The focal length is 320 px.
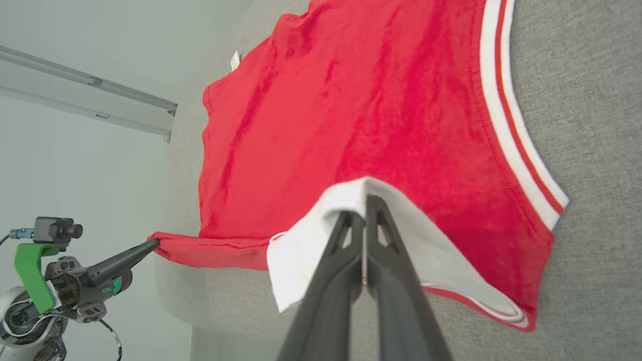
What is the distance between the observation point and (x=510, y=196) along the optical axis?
144 millimetres

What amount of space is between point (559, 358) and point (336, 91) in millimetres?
216

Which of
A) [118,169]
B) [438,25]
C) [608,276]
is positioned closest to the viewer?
[608,276]

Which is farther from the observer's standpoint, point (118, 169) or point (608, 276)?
point (118, 169)

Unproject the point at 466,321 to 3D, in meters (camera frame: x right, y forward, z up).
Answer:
(0.077, 0.162, -0.075)

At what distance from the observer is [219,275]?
0.41m

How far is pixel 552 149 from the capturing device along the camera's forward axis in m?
0.13

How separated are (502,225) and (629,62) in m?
0.08

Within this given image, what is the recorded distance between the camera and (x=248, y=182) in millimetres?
350

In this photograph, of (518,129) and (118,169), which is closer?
(518,129)

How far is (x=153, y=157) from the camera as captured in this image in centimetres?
120.4

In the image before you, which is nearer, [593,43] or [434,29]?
[593,43]

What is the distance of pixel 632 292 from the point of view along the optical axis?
10.8 centimetres

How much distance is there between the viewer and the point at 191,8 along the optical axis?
33.42 inches

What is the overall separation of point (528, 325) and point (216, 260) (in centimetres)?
33.0

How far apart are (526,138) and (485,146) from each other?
21 mm

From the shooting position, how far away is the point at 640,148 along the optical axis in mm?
105

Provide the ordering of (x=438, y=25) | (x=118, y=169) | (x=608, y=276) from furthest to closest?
1. (x=118, y=169)
2. (x=438, y=25)
3. (x=608, y=276)

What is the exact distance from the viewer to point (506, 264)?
14.4 centimetres

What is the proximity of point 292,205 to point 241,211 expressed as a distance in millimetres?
97

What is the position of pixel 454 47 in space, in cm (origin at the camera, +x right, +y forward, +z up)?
(7.6, 17.4, 7.6)

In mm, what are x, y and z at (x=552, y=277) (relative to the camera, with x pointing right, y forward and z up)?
(102, 129, -43)

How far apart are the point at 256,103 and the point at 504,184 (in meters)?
0.28
